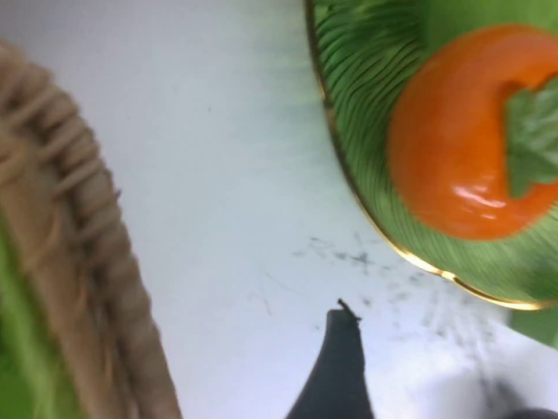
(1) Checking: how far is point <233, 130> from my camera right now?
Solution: Close to 0.224m.
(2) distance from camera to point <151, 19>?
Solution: Looks like 0.204m.
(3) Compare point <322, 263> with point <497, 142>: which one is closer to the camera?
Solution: Point <497, 142>, I think.
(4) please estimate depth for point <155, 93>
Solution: It's 0.209m away.
